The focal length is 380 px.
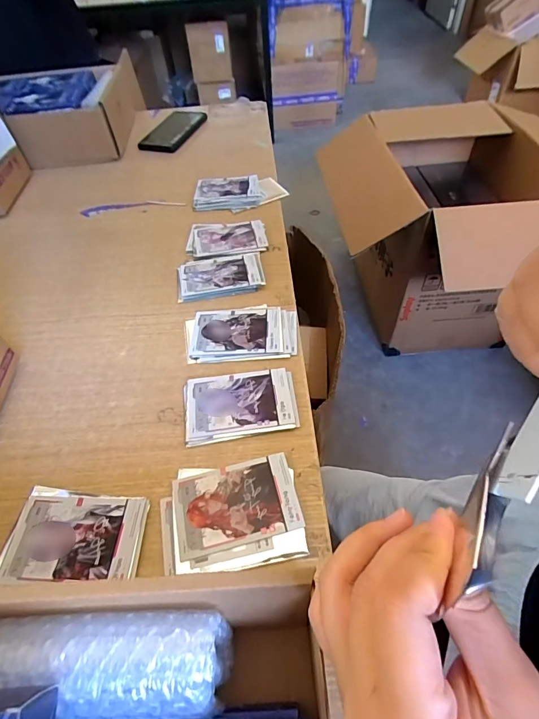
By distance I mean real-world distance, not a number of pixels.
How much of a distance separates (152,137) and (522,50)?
216.4cm

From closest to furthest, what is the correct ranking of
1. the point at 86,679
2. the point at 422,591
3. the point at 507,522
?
the point at 422,591, the point at 86,679, the point at 507,522

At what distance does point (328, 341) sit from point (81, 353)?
499mm

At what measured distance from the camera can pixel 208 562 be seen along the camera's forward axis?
287mm

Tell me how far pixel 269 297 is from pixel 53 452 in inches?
11.14

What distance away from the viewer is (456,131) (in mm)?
1196

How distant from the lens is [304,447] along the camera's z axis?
1.133 feet

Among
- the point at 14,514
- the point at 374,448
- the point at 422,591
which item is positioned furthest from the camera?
the point at 374,448

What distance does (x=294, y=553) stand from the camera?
0.291 metres

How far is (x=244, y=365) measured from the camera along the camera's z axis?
1.335ft

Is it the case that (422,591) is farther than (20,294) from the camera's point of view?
No

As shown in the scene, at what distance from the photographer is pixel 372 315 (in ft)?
5.022

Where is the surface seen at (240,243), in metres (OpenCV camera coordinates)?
(-0.041, -0.162, 0.535)

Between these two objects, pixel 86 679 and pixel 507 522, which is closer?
pixel 86 679

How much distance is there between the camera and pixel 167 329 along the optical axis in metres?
0.446

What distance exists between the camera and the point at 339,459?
1.099 metres

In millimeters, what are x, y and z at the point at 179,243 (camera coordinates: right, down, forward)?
(-132, -169, 555)

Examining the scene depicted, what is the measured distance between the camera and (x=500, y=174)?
1195mm

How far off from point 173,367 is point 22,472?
0.165 metres

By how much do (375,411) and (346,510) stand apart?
2.265ft

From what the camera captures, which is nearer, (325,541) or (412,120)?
(325,541)

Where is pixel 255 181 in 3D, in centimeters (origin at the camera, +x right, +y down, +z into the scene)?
(-2.3, -30.0, 64.0)

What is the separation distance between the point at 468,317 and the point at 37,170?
119.8 centimetres
